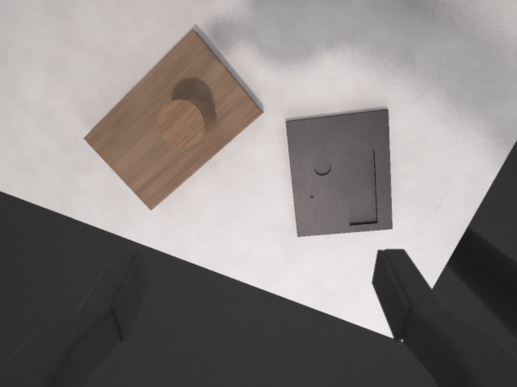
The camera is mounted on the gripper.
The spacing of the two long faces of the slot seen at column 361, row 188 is 1.2 inches.
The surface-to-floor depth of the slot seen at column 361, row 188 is 0.2 inches.
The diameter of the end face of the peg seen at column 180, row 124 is 1.7 inches.
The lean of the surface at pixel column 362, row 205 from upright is 90 deg.
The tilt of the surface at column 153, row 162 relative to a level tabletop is 0 deg.
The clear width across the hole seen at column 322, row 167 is 0.7 inches.
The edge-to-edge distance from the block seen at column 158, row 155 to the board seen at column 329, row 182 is 1.0 inches.
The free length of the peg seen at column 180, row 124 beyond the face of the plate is 2.3 inches.
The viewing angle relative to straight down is 16 deg.
